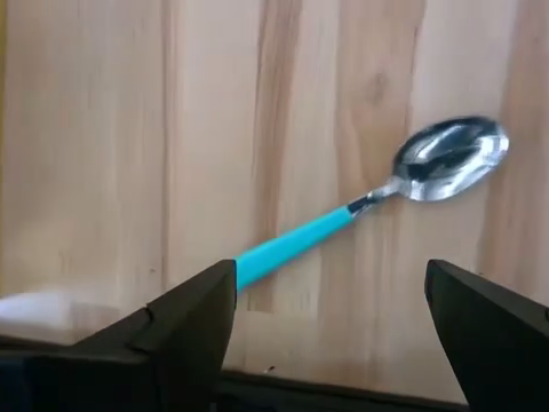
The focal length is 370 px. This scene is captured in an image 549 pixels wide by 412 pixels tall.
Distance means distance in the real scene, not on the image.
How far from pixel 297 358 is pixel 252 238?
84 mm

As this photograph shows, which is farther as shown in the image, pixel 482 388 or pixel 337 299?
pixel 337 299

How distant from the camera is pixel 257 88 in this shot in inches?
8.29

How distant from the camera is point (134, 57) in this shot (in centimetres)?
22.3

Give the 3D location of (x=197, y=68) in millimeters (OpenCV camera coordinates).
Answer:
(-44, -79, 216)

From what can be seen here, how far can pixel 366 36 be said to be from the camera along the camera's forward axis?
19.3cm

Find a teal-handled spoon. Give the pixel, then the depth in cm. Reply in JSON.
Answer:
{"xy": [308, 234], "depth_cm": 20.8}

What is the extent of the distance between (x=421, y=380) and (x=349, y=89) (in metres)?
0.180

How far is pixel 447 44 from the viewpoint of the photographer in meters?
0.185

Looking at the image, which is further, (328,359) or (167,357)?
(328,359)

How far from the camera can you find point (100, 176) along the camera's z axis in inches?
9.51

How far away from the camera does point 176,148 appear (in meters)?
0.227

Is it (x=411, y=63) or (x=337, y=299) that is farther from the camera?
(x=337, y=299)

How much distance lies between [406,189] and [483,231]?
5.1 cm

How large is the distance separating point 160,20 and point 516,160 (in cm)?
21.2

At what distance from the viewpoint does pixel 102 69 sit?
0.749ft

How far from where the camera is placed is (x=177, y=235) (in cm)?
23.8

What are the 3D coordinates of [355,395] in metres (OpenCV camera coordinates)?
(0.051, 0.120, 0.230)
